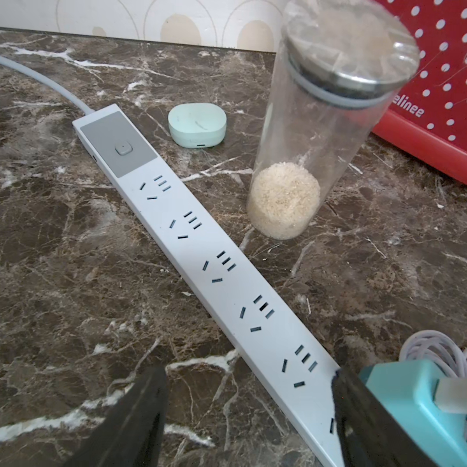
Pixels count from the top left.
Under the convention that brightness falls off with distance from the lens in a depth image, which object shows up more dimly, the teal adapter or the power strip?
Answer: the power strip
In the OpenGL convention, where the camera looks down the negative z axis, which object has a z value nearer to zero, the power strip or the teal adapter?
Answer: the teal adapter
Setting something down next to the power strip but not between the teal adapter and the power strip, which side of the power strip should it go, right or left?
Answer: left
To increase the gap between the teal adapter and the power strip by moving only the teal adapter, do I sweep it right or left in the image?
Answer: right
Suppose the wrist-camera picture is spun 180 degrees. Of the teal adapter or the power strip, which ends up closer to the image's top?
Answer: the teal adapter
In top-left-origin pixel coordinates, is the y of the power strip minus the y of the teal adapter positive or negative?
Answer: negative
